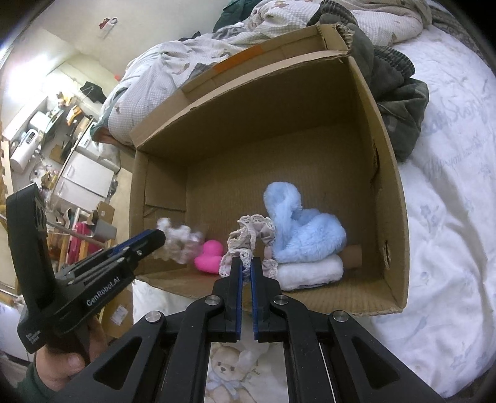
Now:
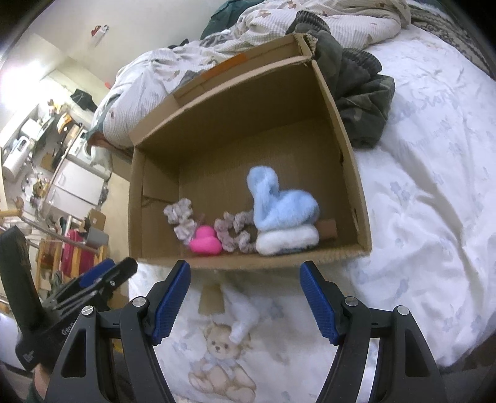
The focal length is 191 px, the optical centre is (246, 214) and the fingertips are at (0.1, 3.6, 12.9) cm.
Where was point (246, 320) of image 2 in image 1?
[255, 348]
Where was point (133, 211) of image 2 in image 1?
[134, 222]
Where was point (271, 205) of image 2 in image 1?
[292, 232]
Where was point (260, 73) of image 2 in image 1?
[282, 68]
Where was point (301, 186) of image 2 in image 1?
[325, 206]
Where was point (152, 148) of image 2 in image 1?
[156, 151]
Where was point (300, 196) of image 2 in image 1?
[327, 223]
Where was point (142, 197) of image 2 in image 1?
[144, 206]
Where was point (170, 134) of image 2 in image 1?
[176, 135]
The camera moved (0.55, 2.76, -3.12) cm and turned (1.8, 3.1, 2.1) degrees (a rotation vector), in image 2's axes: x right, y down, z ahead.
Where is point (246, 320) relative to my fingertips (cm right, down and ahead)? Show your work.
Same point in image 1: (255, 348)
Lens distortion: too large to triangulate
Estimated depth ≈ 20.1 cm
Right of the camera ≈ 0.0 cm
Down from the camera ≈ 12.4 cm
From the fingertips = (right, down, depth) - fingertips = (0.0, 12.4, 20.1) - (0.1, 3.6, 12.9) = (-0.1, 8.8, 7.2) cm
Is that point where the fingertips would close? no
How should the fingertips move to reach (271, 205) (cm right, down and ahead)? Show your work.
Same point in image 1: (292, 232)
Lens distortion: small
Corrected for the turn = (292, 232) rotated by (-1.8, -3.1, -2.1) degrees = (282, 236)
Disparity in y = 236 - 205 = 31 px
Pixels from centre = 236 - 214 = 22 px
Depth = (focal length · move down - pixels from centre · move ahead) / disparity = (191 · 2.76 - 22 · (-3.12)) / 31 = (527.16 - (-68.64)) / 31 = 595.8 / 31 = 19.2 cm
Right of the camera = (x - centre x) · depth / focal length = (271 - 246) · 19.2 / 191 = 2.5 cm
Down from the camera = (y - centre y) · depth / focal length = (205 - 214) · 19.2 / 191 = -0.9 cm
From the fingertips = (right, down, depth) - fingertips = (2.5, -0.9, 19.2) - (0.1, 3.6, 12.9) = (2.4, -4.5, 6.3) cm
Is that point where the fingertips would close? no
